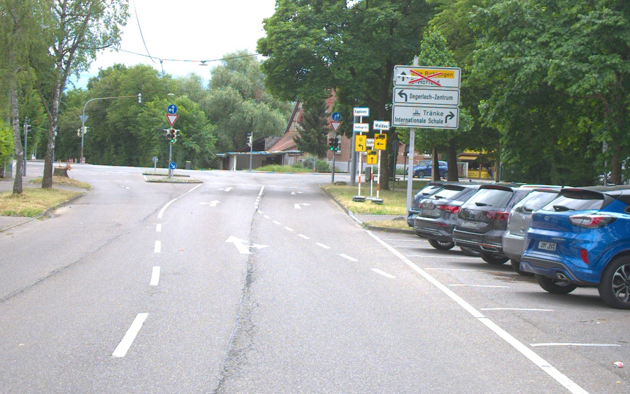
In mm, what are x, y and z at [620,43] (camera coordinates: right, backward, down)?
(7135, -26633, -3546)

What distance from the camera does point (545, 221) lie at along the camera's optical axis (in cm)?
1463

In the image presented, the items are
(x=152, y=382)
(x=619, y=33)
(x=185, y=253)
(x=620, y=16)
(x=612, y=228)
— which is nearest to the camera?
(x=152, y=382)

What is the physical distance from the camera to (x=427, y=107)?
30154 millimetres

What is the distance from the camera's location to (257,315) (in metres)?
12.4

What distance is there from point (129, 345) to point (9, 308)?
11.0ft

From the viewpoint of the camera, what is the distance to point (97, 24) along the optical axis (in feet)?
145

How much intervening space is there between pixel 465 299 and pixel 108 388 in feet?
21.4

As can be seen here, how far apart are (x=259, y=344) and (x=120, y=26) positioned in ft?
131

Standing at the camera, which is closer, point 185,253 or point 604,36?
point 185,253

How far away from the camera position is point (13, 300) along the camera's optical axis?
14.1 metres

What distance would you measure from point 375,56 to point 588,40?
2830 cm

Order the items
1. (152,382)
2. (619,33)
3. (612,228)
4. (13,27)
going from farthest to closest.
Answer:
(13,27) > (619,33) > (612,228) > (152,382)

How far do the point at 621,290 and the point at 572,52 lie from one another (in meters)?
14.2

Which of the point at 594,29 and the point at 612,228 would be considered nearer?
the point at 612,228

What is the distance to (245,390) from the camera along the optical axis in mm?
8183

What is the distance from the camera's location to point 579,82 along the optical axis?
2650 cm

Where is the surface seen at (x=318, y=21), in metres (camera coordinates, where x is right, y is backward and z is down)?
(0.16, -55.66, -8.49)

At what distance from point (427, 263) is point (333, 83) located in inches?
1459

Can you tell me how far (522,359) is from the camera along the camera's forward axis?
374 inches

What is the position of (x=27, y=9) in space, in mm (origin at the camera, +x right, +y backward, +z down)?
(-9096, -36110, -5898)

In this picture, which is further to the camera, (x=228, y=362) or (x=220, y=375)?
(x=228, y=362)

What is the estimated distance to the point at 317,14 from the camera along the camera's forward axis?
2189 inches
